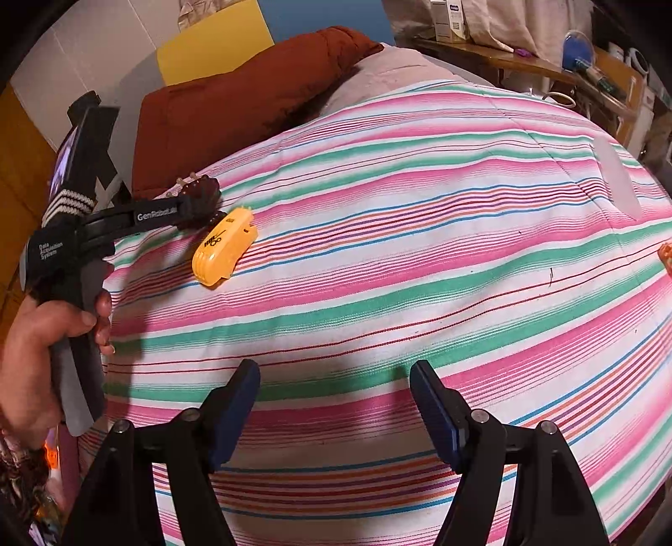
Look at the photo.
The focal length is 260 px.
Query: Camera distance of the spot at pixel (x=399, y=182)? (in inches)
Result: That's 8.3 inches.
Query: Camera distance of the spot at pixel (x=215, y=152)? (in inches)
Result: That's 14.6 inches.
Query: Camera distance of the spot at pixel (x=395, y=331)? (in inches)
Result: That's 5.9 inches.
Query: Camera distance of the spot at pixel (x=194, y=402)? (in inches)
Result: That's 6.0 inches.
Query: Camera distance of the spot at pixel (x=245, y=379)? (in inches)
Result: That's 3.9 inches.
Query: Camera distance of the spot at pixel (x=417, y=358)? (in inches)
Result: That's 5.5 inches.
